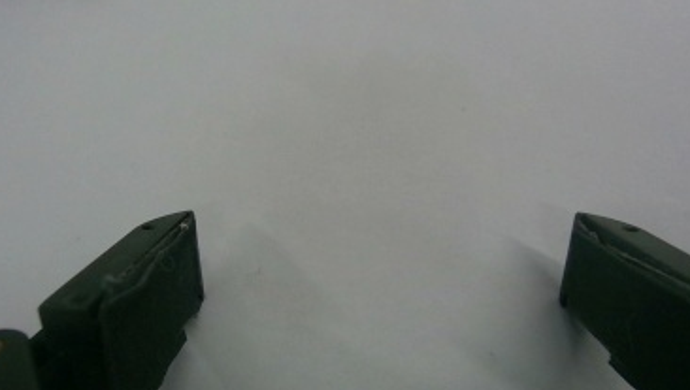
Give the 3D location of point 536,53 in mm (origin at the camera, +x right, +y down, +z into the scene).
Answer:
(66, -49, 142)

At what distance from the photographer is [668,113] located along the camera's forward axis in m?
0.129

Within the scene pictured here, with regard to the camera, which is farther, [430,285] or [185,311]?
[430,285]

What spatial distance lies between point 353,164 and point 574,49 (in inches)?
3.59

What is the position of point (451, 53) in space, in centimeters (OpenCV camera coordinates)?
(3.7, -4.8, 14.1)

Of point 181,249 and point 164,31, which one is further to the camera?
point 164,31

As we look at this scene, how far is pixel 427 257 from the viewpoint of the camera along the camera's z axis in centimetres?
10.5

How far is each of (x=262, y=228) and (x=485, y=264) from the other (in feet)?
0.192

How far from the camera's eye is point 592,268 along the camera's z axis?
76 millimetres

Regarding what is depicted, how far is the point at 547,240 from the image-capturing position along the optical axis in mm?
107

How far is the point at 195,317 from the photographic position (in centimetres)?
9.8

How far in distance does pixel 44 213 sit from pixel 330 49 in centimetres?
10.0

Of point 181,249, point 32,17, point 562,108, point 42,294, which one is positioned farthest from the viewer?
point 32,17

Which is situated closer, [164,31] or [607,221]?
[607,221]

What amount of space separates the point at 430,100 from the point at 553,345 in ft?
0.255

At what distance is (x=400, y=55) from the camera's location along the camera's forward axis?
5.53 inches

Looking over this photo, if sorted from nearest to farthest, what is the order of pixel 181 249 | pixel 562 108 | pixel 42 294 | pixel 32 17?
1. pixel 181 249
2. pixel 42 294
3. pixel 562 108
4. pixel 32 17

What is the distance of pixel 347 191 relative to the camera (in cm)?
11.4

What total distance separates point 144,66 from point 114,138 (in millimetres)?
30

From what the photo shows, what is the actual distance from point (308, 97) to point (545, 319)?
0.092m

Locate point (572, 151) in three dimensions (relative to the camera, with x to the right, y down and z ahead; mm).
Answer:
(68, -13, 122)

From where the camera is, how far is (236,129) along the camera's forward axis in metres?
0.125

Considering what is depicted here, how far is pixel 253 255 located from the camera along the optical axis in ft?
0.346
